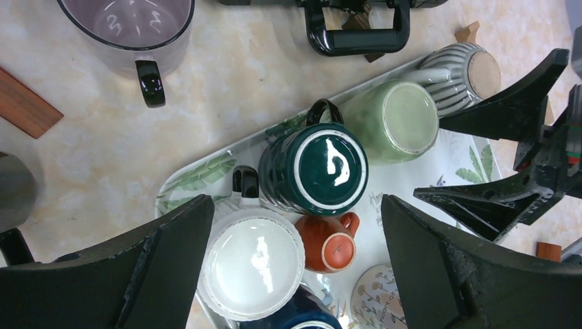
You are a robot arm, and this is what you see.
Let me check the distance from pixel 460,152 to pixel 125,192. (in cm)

43.8

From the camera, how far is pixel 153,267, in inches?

3.5

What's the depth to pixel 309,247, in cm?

29.5

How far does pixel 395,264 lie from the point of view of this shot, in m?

0.128

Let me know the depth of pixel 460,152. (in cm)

43.9

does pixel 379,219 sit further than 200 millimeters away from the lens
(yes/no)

Yes.

